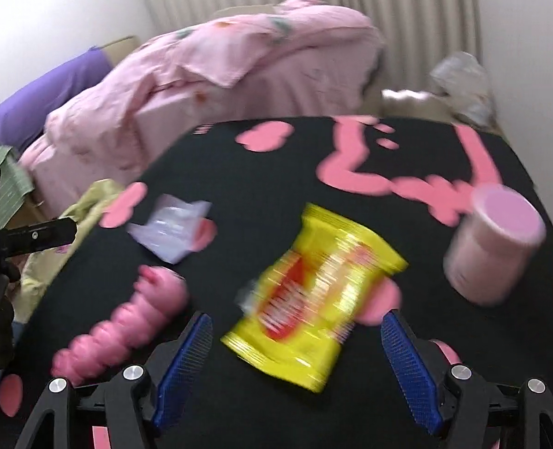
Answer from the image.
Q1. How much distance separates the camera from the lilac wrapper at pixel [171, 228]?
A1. Approximately 26.9 centimeters.

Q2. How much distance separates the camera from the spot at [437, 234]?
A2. Approximately 20.8 centimeters.

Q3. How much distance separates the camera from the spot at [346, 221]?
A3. Approximately 20.9 centimeters.

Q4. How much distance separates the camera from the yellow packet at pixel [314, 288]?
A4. Approximately 18.0 centimeters.

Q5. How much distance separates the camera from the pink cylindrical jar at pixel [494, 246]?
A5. Approximately 12.9 centimeters.

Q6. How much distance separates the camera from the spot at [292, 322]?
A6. Approximately 16.9 centimeters.

